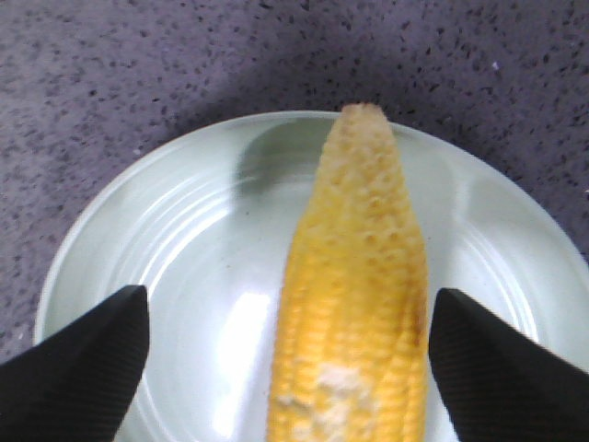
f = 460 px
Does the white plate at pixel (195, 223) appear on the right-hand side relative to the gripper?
no

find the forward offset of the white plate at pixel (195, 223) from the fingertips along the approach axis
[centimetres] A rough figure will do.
roughly 5 centimetres

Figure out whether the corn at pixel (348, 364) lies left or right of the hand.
right

